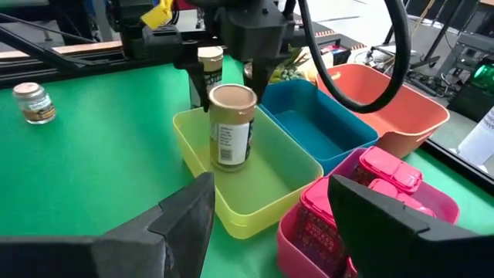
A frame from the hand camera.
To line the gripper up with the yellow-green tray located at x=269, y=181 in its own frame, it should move 1.6 cm right and 12.2 cm down.
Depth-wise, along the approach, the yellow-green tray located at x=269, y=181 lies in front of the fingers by 21.5 cm.
